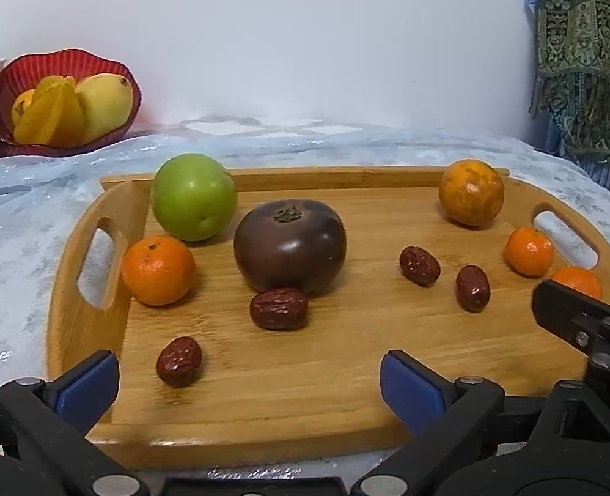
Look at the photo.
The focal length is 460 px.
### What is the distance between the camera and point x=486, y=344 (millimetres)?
It's roughly 243 millimetres from the lens.

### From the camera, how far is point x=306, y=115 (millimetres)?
741 millimetres from the camera.

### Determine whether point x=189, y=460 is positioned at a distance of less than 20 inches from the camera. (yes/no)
Yes.

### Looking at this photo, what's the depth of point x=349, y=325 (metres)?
I'd estimate 0.252 metres.

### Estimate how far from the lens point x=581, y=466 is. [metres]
The camera is 0.060 metres from point x=581, y=466.

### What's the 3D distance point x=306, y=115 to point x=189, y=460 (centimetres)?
I get 65.3 centimetres.

